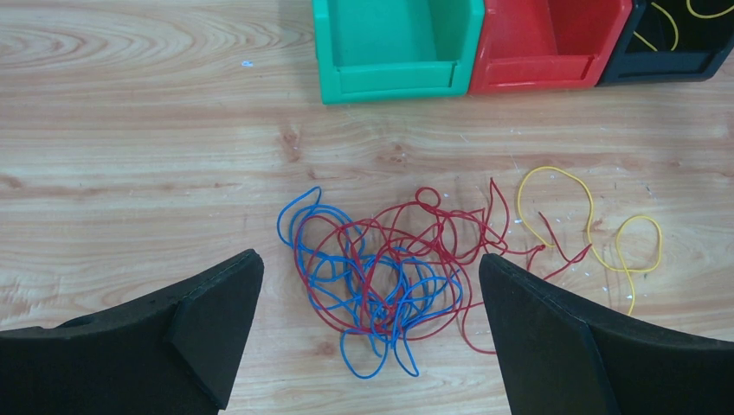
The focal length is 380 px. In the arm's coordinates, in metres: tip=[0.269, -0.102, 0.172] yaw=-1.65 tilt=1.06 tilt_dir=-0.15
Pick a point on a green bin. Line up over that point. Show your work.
Green bin: pixel (395, 45)
Spot straight below the gripper: (347, 268)
Error right in the picture ~ 0.036 m
Error up in the picture ~ 0.199 m
Picture right, in the arm's axes = (cos(yaw), sin(yaw)) = (cos(-1.65), sin(-1.65)) = (-0.079, -0.997)
Picture up, in the arm's axes = (-sin(yaw), cos(yaw)) = (0.997, -0.079)
Move = error right * picture right + error up * picture up = 0.036 * (-0.079, -0.997) + 0.199 * (0.997, -0.079) = (0.196, -0.052) m
Target = tip + move = (0.269, -0.102) + (0.196, -0.052) = (0.465, -0.154) m
Distance to move = sqrt(0.196**2 + (-0.052)**2) = 0.203 m
Lined up before the move (within 0.02 m)? 0.203 >= 0.02, so no
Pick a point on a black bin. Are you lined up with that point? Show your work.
Black bin: pixel (692, 62)
Spot straight below the gripper: (347, 268)
Error right in the picture ~ 0.303 m
Error up in the picture ~ 0.190 m
Picture right, in the arm's axes = (cos(yaw), sin(yaw)) = (cos(-1.65), sin(-1.65)) = (-0.079, -0.997)
Picture up, in the arm's axes = (-sin(yaw), cos(yaw)) = (0.997, -0.079)
Move = error right * picture right + error up * picture up = 0.303 * (-0.079, -0.997) + 0.190 * (0.997, -0.079) = (0.165, -0.317) m
Target = tip + move = (0.269, -0.102) + (0.165, -0.317) = (0.434, -0.419) m
Distance to move = sqrt(0.165**2 + (-0.317)**2) = 0.357 m
Lined up (within 0.02 m)? 0.357 >= 0.02, so no
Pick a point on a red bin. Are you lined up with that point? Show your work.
Red bin: pixel (549, 39)
Spot straight below the gripper: (347, 268)
Error right in the picture ~ 0.185 m
Error up in the picture ~ 0.221 m
Picture right, in the arm's axes = (cos(yaw), sin(yaw)) = (cos(-1.65), sin(-1.65)) = (-0.079, -0.997)
Picture up, in the arm's axes = (-sin(yaw), cos(yaw)) = (0.997, -0.079)
Move = error right * picture right + error up * picture up = 0.185 * (-0.079, -0.997) + 0.221 * (0.997, -0.079) = (0.206, -0.202) m
Target = tip + move = (0.269, -0.102) + (0.206, -0.202) = (0.475, -0.304) m
Distance to move = sqrt(0.206**2 + (-0.202)**2) = 0.289 m
Lined up (within 0.02 m)? 0.289 >= 0.02, so no
